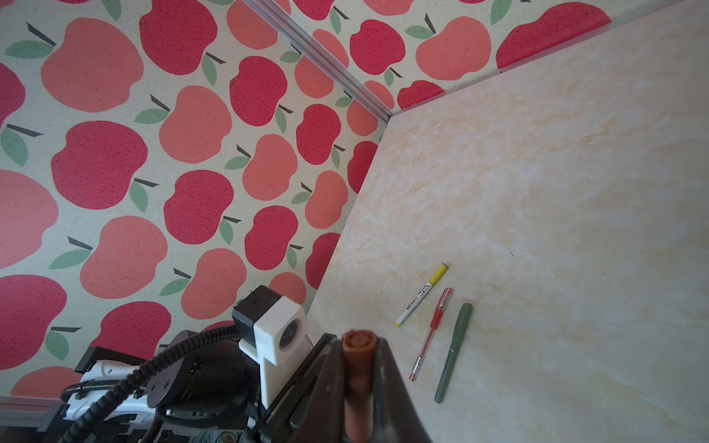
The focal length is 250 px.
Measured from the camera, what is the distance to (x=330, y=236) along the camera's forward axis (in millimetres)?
846

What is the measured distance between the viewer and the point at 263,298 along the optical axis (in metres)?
0.19

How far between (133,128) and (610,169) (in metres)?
0.88

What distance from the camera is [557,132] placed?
383 millimetres

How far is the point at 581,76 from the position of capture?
390 mm

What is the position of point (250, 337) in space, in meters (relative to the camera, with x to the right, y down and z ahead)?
(-0.079, 0.087, 0.181)

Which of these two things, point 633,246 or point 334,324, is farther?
point 334,324

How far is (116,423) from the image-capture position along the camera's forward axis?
32.1 cm

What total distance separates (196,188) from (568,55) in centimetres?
83.0

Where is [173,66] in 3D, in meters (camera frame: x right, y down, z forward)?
(-0.448, -0.327, 0.597)

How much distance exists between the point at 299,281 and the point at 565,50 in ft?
2.68

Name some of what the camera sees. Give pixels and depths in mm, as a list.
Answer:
- brown pen cap [355,356]: 82 mm
- yellow cap [439,272]: 436 mm

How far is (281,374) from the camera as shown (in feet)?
0.66

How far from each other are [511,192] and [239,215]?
0.66 metres

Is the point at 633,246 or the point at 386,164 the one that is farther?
the point at 386,164

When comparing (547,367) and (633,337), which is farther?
(547,367)

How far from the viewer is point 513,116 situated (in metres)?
0.46

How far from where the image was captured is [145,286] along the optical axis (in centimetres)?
60.1
